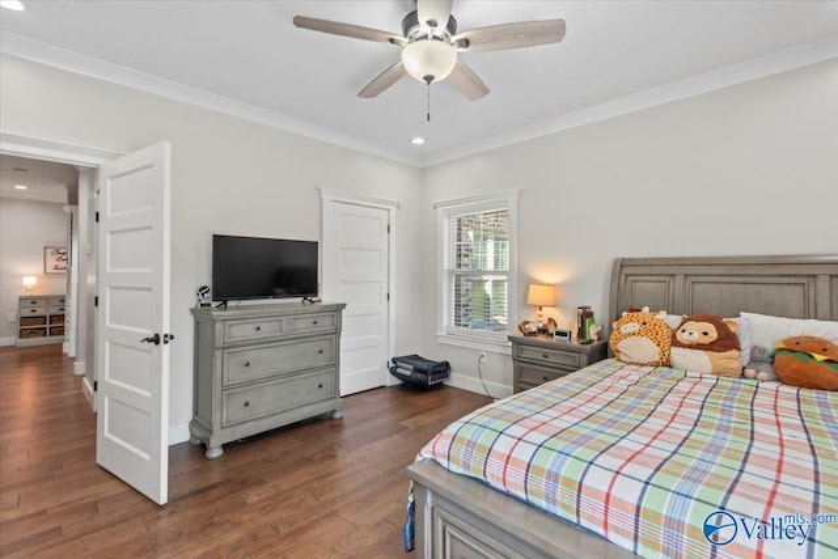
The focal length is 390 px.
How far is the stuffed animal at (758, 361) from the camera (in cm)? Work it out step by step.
Edges: (760, 346), (760, 380)
Physical size ≈ 20.9 cm
Apparent size = 380 − 346 = 34 px
Depth = focal length × physical size ÷ apparent size = 390 × 20.9 ÷ 34 = 239.7 cm
